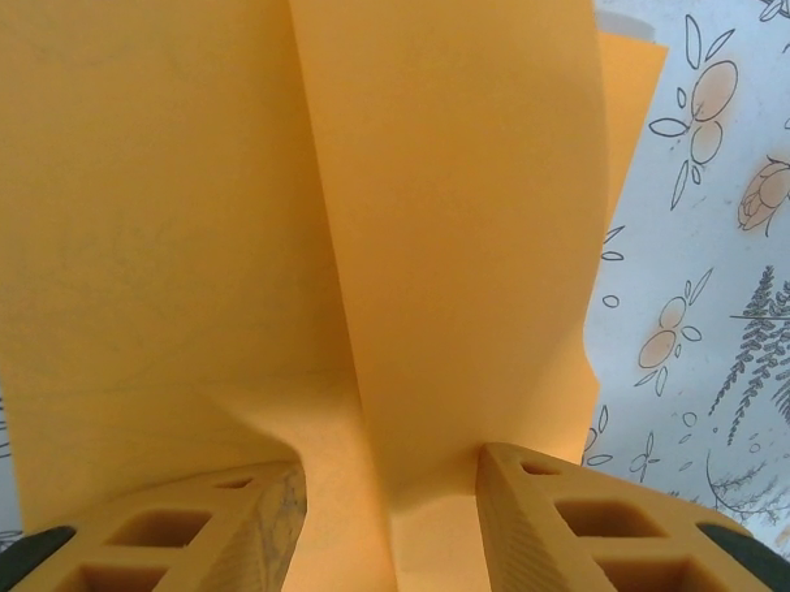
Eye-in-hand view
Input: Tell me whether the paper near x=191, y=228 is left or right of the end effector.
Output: Left
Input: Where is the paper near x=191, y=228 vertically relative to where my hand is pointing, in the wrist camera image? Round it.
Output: 5 centimetres up
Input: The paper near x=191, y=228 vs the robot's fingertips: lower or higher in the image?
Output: Higher
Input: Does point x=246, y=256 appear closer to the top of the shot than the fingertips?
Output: Yes
